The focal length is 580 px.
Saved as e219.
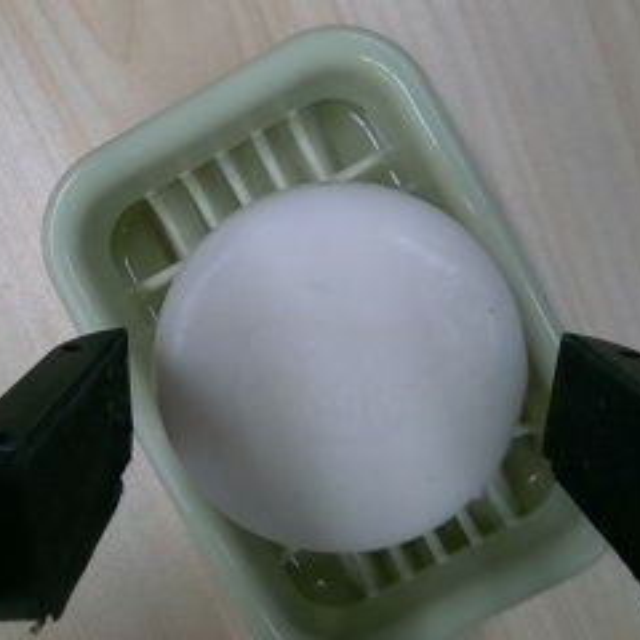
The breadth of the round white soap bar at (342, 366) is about 6 cm.
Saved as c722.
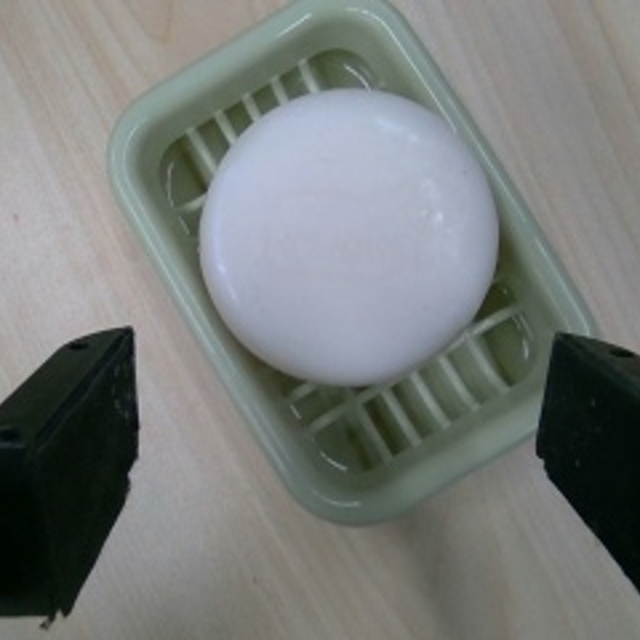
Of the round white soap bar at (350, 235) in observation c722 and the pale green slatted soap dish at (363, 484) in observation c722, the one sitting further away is the pale green slatted soap dish.
